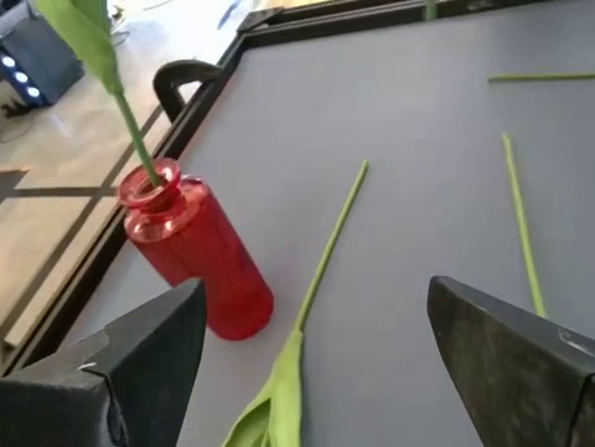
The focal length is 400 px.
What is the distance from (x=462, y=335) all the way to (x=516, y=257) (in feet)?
0.68

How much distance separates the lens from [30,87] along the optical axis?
110.65 inches

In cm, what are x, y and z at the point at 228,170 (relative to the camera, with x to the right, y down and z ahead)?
(-7.2, -5.4, 41.4)

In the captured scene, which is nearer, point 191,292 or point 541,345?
point 541,345

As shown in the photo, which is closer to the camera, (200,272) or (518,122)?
(200,272)

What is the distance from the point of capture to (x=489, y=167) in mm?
324

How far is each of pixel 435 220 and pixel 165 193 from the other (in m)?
0.20

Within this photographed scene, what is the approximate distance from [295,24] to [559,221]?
445 mm

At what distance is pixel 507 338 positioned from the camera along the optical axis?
75mm

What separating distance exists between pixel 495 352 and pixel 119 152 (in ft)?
7.76

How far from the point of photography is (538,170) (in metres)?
0.31

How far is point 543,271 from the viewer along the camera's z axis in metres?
0.26

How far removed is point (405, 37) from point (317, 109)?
156 millimetres

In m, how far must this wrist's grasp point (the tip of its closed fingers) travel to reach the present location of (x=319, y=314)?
0.17

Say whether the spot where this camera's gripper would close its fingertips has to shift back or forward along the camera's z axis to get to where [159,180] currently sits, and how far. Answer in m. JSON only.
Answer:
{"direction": "forward", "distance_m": 0.094}

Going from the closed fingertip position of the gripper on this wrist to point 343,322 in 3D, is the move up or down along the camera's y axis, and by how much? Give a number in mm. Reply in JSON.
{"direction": "down", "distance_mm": 46}

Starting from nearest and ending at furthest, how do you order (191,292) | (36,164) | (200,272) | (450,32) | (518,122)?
(191,292) → (200,272) → (518,122) → (450,32) → (36,164)

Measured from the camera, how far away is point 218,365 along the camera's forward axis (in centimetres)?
27.2

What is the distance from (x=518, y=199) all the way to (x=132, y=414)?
0.982ft

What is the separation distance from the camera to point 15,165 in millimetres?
2392

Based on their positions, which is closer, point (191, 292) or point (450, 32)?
point (191, 292)

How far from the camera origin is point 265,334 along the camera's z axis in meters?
0.28

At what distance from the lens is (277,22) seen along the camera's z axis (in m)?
0.61

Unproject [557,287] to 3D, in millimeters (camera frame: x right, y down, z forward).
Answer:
(157, 39, 248)

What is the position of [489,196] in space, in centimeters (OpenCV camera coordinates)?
(14.3, -2.0, 30.6)

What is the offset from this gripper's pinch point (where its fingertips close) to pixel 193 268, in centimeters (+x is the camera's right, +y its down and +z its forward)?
(-6.3, 0.5, 11.2)

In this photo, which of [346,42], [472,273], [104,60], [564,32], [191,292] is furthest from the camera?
[346,42]
